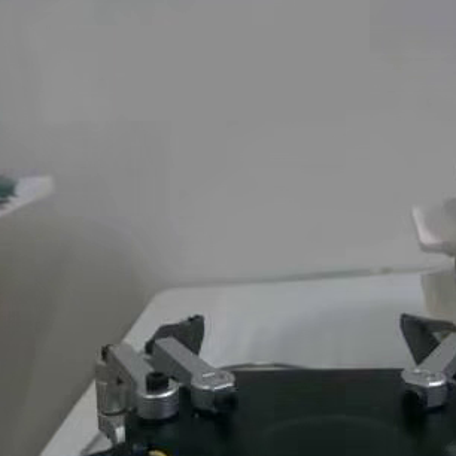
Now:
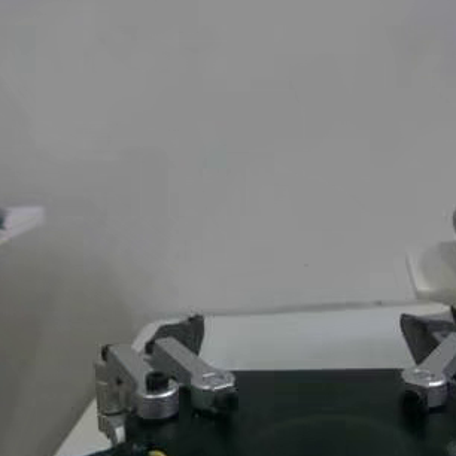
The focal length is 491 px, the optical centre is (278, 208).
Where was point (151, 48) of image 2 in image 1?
[156, 16]
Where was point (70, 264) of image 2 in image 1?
[81, 235]
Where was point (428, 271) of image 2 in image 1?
[433, 226]
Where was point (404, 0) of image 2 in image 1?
out of view
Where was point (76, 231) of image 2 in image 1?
[86, 202]
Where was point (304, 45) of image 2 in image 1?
[310, 10]
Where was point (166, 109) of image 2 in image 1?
[172, 78]
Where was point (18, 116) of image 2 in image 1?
[26, 88]
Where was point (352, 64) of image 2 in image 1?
[358, 29]
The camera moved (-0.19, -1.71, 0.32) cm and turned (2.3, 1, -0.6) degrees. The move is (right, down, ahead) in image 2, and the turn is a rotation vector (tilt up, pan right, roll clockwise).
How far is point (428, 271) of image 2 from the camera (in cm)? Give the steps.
Same point in image 1: (433, 226)
Lens distortion: small
Corrected for the turn = (433, 226) rotated by (-2.3, -1, 0.6) degrees = (424, 247)
Disparity in y = 247 − 271 = -24 px
Pixels from centre = 247 − 208 = 39 px
Depth = (focal length × move down − pixels from centre × move ahead) / disparity = (491 × (-1.71) − 39 × 0.32) / (-24) = (-839.61 − 12.48) / (-24) = -852.09 / (-24) = 35.5 cm
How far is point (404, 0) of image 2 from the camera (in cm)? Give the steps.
Same point in image 1: out of view, so can't triangulate
Depth ≈ 62.5 cm
